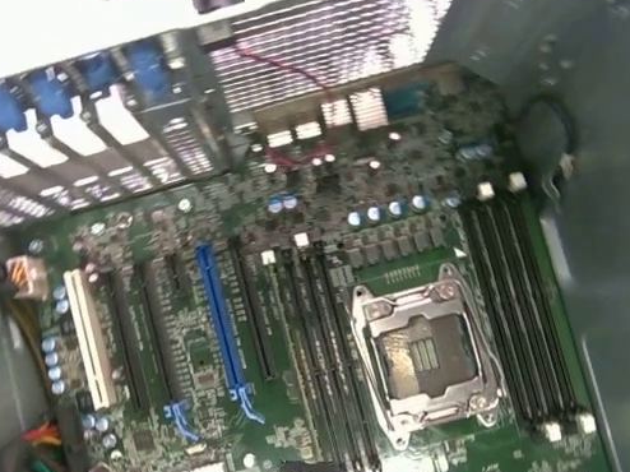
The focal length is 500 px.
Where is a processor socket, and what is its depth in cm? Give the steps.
Pixel: (429, 357)
Edge pixels: (409, 290), (446, 421)
Span in the image = √((446 − 409)² + (421 − 290)²) = 136 px
Physical span ≈ 8.3 cm
Distance = focal length × physical span ÷ span in the image = 500 × 8.3 ÷ 136 = 30.5 cm
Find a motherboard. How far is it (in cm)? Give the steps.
Pixel: (346, 305)
Edge pixels: (82, 439), (561, 305)
Span in the image = √((561 − 82)² + (439 − 305)²) = 497 px
Physical span ≈ 30.7 cm
Distance = focal length × physical span ÷ span in the image = 500 × 30.7 ÷ 497 = 30.9 cm
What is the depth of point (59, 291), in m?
0.32
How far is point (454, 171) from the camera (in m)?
0.32
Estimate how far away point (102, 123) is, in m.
0.22
